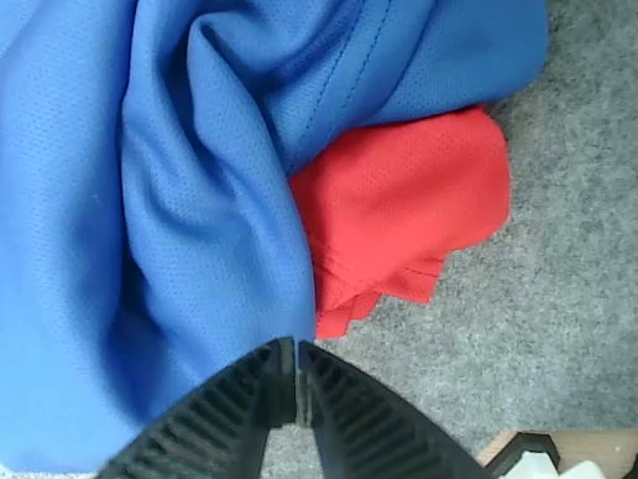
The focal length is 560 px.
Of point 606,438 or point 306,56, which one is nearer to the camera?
point 306,56

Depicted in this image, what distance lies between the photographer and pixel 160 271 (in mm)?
145

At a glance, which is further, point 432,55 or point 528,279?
point 528,279

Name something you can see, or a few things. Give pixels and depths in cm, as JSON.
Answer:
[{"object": "blue shirt", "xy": [118, 208], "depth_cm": 14.0}]

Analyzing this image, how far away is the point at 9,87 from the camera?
132 millimetres

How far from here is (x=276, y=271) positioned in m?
0.151

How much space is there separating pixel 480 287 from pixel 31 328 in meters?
0.150

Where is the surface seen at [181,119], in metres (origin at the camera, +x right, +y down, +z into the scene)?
(-0.034, -0.029, 0.138)

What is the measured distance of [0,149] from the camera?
0.135 m

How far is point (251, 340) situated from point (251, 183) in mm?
43

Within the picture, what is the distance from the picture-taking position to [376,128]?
0.161m

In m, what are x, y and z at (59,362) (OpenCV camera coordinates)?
(-0.065, 0.031, 0.141)

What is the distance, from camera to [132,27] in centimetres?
13.3

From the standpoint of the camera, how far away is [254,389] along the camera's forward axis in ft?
0.357

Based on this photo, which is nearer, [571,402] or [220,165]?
[220,165]

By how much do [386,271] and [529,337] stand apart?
0.270ft

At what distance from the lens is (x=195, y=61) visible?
13.6 centimetres
